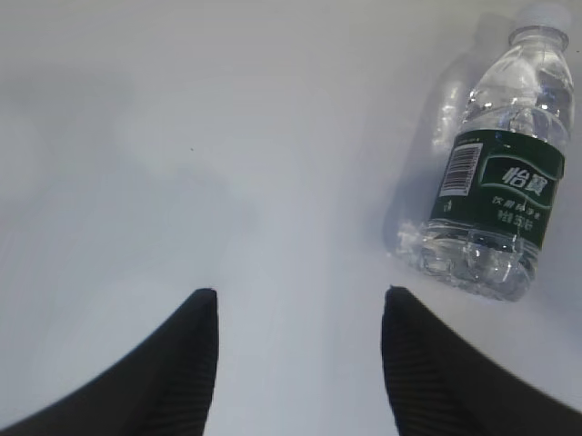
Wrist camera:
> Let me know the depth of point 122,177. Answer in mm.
About 315 millimetres from the camera.
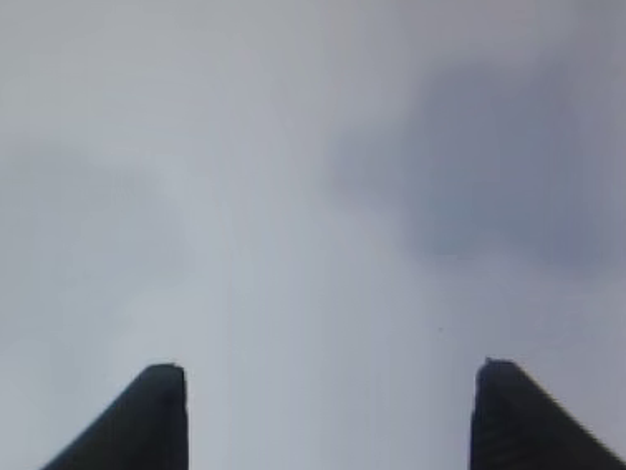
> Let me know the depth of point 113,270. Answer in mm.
About 263 millimetres from the camera.
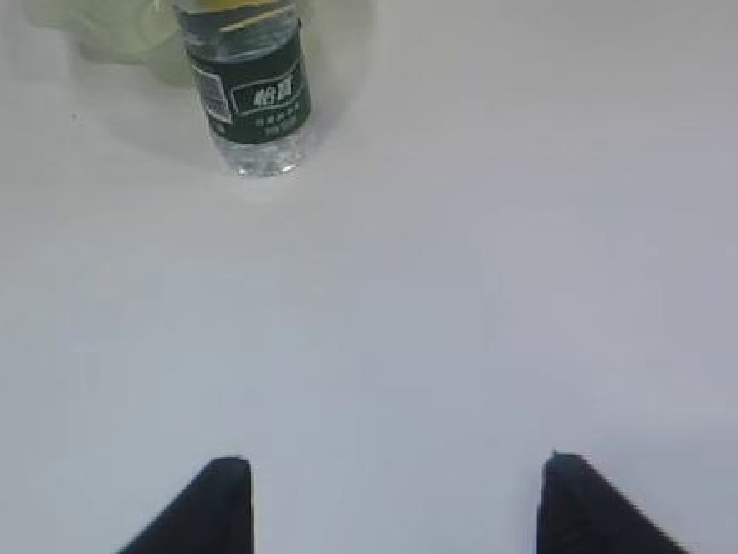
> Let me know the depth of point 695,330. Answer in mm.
About 386 millimetres from the camera.
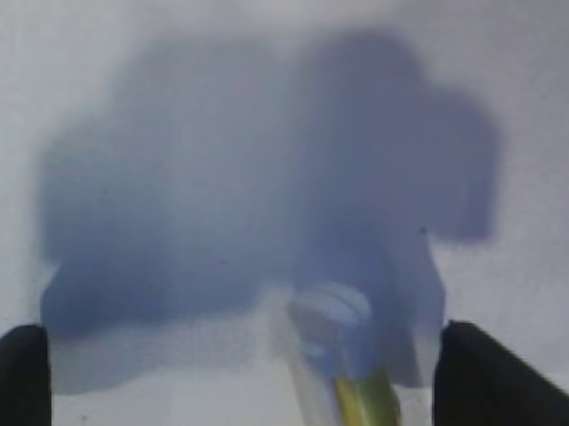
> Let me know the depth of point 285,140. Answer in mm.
About 114 millimetres from the camera.
